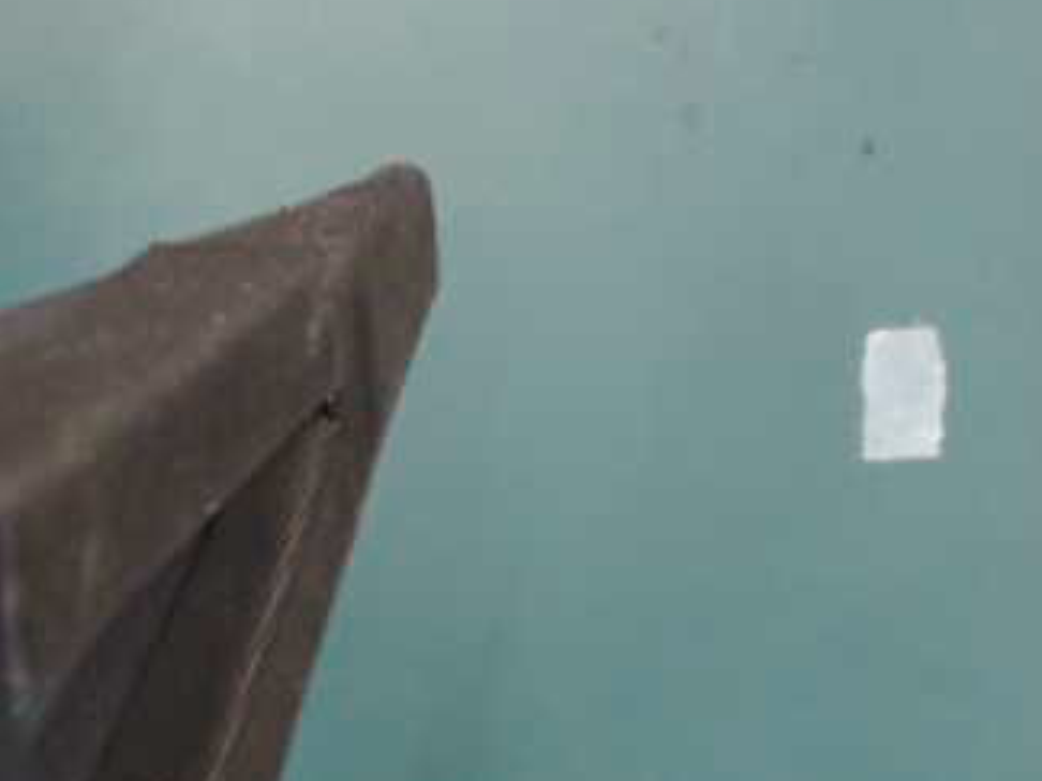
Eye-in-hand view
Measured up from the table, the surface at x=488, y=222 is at 0 millimeters.
